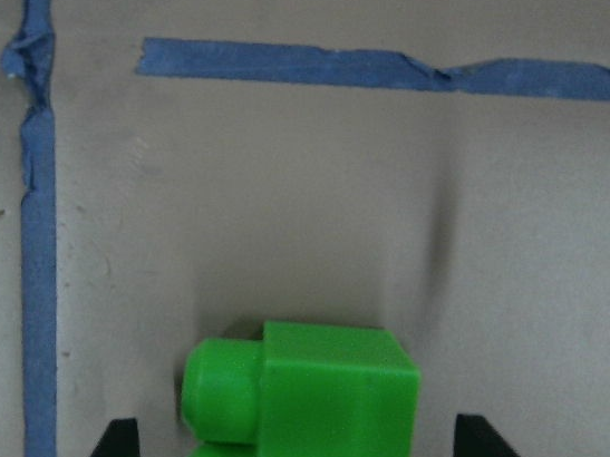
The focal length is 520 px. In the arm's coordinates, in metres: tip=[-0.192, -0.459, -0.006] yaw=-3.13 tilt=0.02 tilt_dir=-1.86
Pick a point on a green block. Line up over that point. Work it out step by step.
Green block: at (301, 415)
Spot straight below the gripper: (293, 428)
Offset right in the picture ≈ 0.000 m
Offset up in the picture ≈ 0.019 m
Picture right, in the arm's axes = (cos(yaw), sin(yaw)) = (cos(-3.13), sin(-3.13)) = (-1.000, -0.012)
Picture up, in the arm's axes = (-sin(yaw), cos(yaw)) = (0.012, -1.000)
Move = offset right × picture right + offset up × picture up = 0.000 × (-1.000, -0.012) + 0.019 × (0.012, -1.000) = (0.000, -0.019) m
Target = tip + move = (-0.192, -0.459) + (0.000, -0.019) = (-0.192, -0.478) m
Distance to move = √(0.000² + (-0.019)²) = 0.019 m
Already lined up (within 0.02 m)? 0.019 < 0.02, so yes
